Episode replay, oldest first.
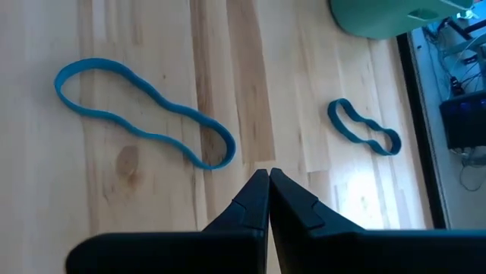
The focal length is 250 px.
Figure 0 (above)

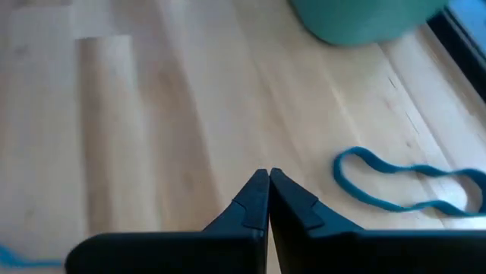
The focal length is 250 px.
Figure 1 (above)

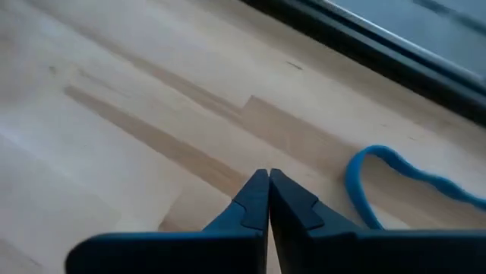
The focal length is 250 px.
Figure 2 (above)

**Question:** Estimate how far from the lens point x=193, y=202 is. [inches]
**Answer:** 6.3 in

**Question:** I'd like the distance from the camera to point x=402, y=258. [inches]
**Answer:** 1.4 in

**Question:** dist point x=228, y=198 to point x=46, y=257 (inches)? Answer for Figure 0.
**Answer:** 5.7 in

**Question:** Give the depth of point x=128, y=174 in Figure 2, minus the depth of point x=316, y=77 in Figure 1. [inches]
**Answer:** -3.3 in

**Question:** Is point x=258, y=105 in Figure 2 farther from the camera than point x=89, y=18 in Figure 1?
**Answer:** no

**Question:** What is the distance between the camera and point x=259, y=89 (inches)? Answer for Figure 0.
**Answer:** 11.3 in

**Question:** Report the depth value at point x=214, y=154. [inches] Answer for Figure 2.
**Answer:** 6.7 in

